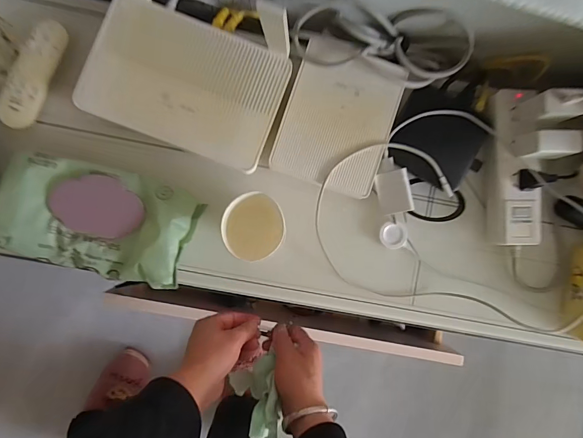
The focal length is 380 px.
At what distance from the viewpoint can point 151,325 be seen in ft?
3.079

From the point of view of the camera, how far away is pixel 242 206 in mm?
465

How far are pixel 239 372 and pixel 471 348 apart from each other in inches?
26.41

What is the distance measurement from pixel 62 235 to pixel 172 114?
0.178 m

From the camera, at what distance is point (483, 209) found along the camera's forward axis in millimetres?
508

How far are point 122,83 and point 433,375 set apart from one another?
92.4 cm

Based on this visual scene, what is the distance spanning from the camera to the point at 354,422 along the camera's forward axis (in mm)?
914

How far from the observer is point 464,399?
947 millimetres

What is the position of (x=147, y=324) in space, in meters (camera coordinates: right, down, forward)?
(-0.354, 0.257, 0.937)

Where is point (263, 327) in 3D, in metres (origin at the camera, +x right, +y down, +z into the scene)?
(-0.036, 0.141, 0.500)

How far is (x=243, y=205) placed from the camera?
464mm

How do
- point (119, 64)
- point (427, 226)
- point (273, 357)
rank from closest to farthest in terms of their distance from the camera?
point (119, 64), point (273, 357), point (427, 226)

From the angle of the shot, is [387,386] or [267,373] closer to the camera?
[267,373]

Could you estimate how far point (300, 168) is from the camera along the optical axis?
46.4 centimetres

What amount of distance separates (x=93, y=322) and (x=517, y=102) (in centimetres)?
97.4

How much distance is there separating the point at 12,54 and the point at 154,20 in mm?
173

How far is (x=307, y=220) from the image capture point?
0.468 m

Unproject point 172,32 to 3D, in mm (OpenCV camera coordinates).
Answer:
(-136, -213, 427)

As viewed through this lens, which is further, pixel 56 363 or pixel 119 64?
pixel 56 363

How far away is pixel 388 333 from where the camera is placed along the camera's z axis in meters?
0.697

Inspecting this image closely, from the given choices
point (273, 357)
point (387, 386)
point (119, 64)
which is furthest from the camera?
point (387, 386)

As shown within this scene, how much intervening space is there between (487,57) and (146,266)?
507 millimetres

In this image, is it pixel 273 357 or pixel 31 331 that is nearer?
pixel 273 357
